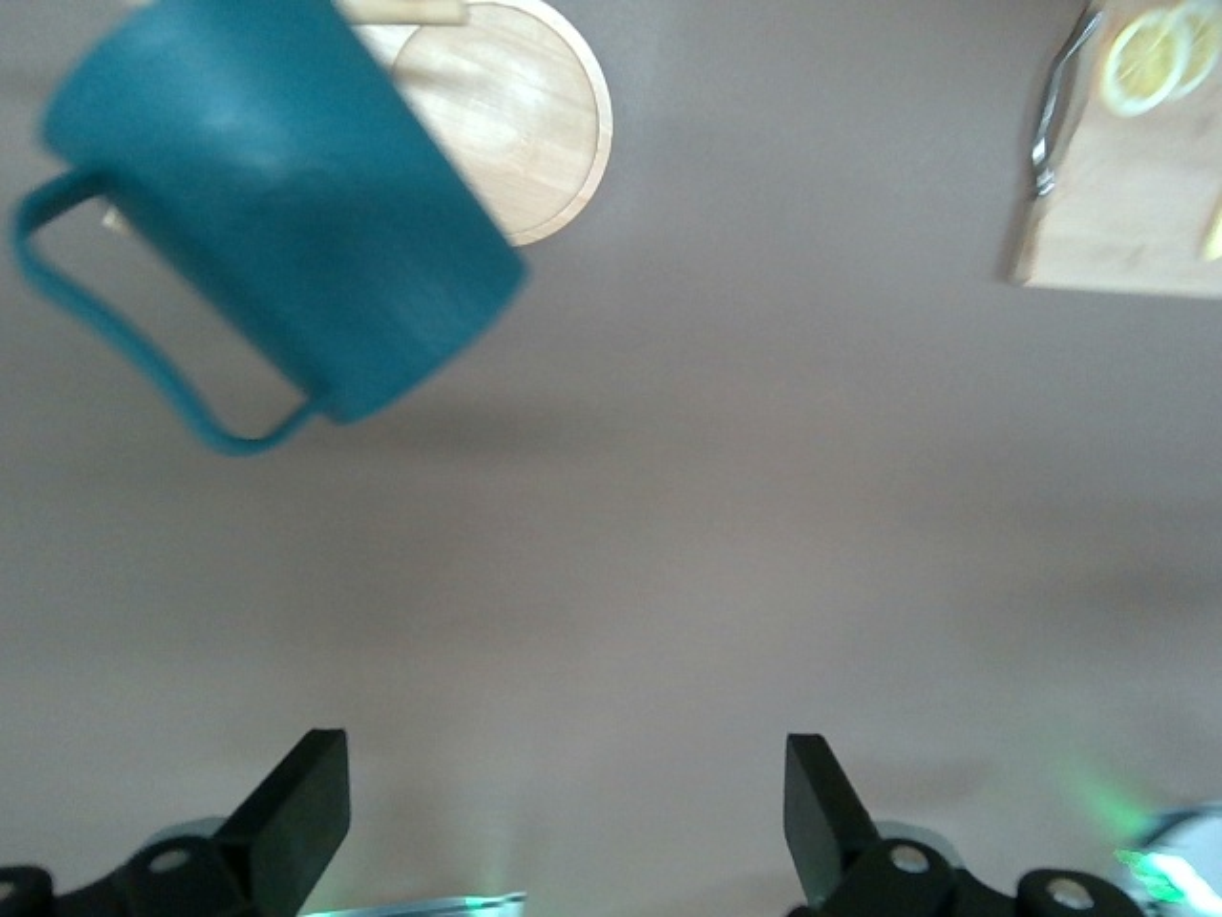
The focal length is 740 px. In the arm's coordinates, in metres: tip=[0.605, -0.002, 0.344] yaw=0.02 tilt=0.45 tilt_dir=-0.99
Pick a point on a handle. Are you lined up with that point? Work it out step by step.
Handle: pixel (69, 190)
Going straight down, the gripper lands at: (458, 328)
Error right in the image ≈ -0.128 m
Error up in the image ≈ 0.106 m
Image right, in the arm's axes = (cos(yaw), sin(yaw)) = (cos(0.02), sin(0.02)) = (1.000, 0.020)
Image up, in the arm's axes = (-sin(yaw), cos(yaw)) = (-0.020, 1.000)
Move = error right * image right + error up * image up = -0.128 * (1.000, 0.020) + 0.106 * (-0.020, 1.000) = (-0.130, 0.103) m
Target = tip + move = (0.605, -0.002) + (-0.130, 0.103) = (0.475, 0.101) m
Distance to move = sqrt((-0.130)^2 + 0.103^2) = 0.166 m
Lined up (within 0.02 m)? 0.166 >= 0.02, so no
